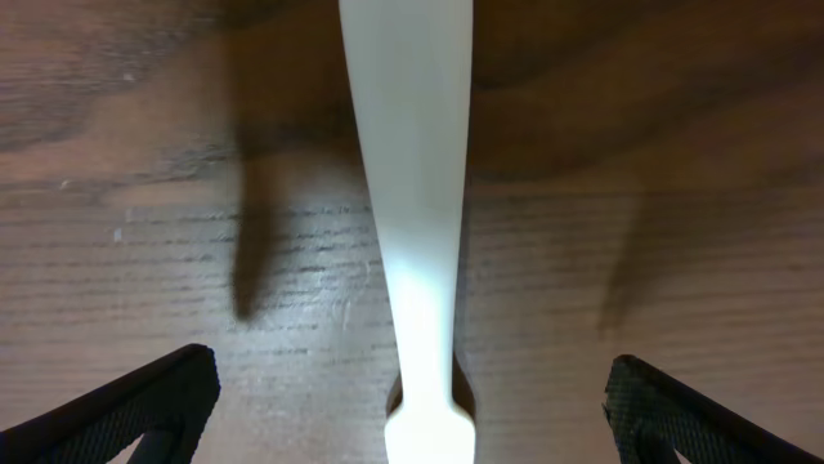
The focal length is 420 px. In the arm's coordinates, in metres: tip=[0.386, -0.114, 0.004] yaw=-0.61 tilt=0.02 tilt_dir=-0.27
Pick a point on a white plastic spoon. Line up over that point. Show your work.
White plastic spoon: pixel (407, 36)
Spot straight below the gripper: (406, 351)
Error right in the picture ≈ 0.000 m
Error up in the picture ≈ 0.072 m
Picture right, in the arm's axes = (cos(yaw), sin(yaw)) = (cos(-0.61), sin(-0.61)) = (0.820, -0.573)
Picture up, in the arm's axes = (-sin(yaw), cos(yaw)) = (0.573, 0.820)
Move = error right × picture right + error up × picture up = 0.000 × (0.820, -0.573) + 0.072 × (0.573, 0.820) = (0.041, 0.059) m
New position = tip + move = (0.386, -0.114) + (0.041, 0.059) = (0.427, -0.055) m
Distance to move = √(0.041² + 0.059²) = 0.072 m
Lined up before the move (within 0.02 m)? 0.072 ≥ 0.02, so no
